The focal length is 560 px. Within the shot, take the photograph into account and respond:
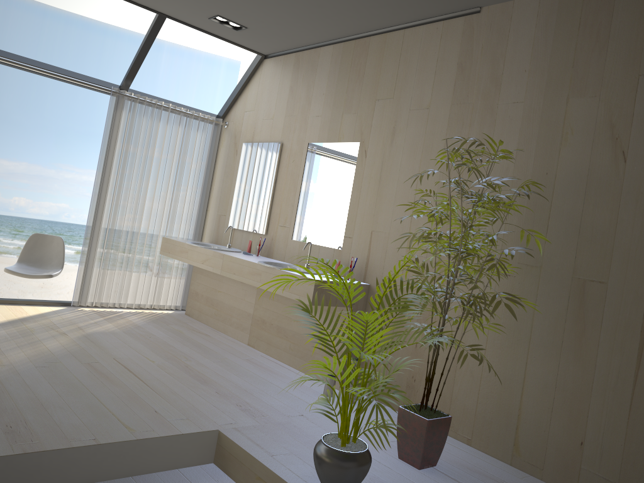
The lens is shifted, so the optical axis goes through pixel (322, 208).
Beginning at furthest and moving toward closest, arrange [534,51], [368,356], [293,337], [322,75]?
1. [322,75]
2. [293,337]
3. [534,51]
4. [368,356]

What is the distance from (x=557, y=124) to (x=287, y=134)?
8.49 feet

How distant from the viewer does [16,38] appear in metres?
13.7

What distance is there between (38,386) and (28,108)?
12799 mm

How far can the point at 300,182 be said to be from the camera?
4905mm

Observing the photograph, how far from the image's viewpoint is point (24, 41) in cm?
1380

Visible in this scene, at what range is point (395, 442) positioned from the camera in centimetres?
314

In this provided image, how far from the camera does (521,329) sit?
3165 millimetres

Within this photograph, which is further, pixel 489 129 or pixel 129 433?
pixel 489 129

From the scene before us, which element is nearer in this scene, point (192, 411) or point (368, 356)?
point (368, 356)

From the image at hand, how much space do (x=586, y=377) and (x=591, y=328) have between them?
0.81 feet

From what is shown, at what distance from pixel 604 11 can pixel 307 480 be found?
9.48 ft

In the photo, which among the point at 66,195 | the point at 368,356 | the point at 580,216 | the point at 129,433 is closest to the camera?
the point at 368,356

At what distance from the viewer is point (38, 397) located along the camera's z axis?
2.91m

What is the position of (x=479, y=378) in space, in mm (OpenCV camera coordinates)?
(938, 1017, 3313)

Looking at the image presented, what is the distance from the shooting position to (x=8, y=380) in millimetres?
3081

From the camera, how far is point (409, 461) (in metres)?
2.86

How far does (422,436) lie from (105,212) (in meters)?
3.76

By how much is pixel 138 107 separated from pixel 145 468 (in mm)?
3687

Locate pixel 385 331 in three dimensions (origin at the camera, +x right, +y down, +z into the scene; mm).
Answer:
(272, 525, 2376)

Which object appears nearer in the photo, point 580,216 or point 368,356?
point 368,356

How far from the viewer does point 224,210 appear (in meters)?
5.80

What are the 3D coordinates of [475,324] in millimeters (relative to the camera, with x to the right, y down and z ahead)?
(852, 650, 3099)
